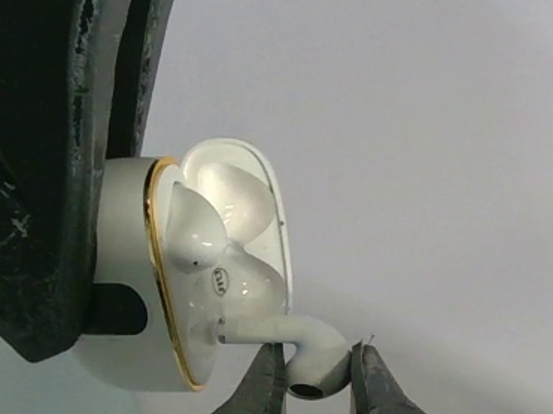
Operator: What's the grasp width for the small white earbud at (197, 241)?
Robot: 1.2 centimeters
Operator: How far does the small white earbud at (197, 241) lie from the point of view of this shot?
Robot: 12.8 centimeters
